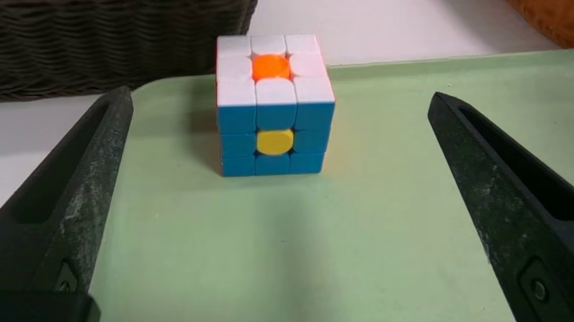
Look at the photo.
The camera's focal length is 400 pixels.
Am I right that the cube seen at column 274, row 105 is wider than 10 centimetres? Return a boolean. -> False
